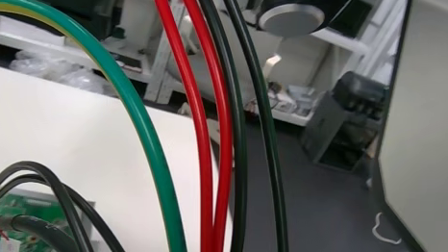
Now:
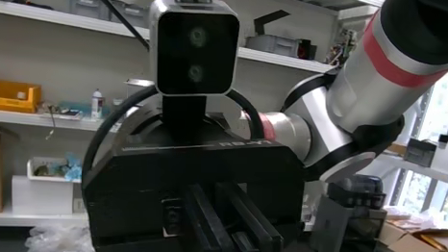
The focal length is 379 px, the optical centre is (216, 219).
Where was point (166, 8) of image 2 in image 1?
out of view
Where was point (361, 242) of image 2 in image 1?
[349, 150]
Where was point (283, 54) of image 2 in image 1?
out of view
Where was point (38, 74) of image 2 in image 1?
out of view
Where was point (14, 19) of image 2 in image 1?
out of view
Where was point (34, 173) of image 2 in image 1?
out of view
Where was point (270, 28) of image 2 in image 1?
out of view
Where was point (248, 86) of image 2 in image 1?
out of view
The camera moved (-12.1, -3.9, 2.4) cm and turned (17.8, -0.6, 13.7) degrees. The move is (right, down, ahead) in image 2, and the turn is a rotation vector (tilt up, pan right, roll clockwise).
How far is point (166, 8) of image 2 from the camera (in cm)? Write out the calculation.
Match in image 1: out of view, so can't triangulate
Estimated depth ≈ 17.6 cm
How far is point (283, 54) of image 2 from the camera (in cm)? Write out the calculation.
Match in image 1: out of view, so can't triangulate
Estimated depth ≈ 269.0 cm
